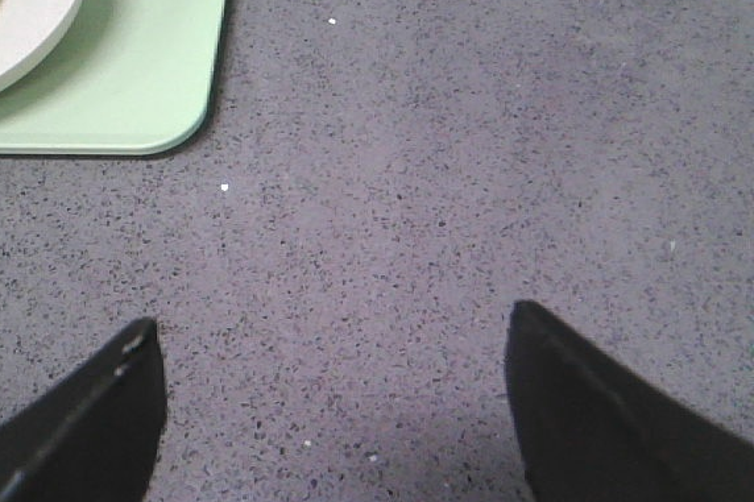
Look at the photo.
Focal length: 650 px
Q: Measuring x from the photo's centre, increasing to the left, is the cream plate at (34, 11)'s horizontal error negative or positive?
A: positive
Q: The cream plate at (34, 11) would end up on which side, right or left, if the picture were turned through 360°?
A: left
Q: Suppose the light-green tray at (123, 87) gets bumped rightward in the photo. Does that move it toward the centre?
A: yes
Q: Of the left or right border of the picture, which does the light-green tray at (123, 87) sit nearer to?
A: left
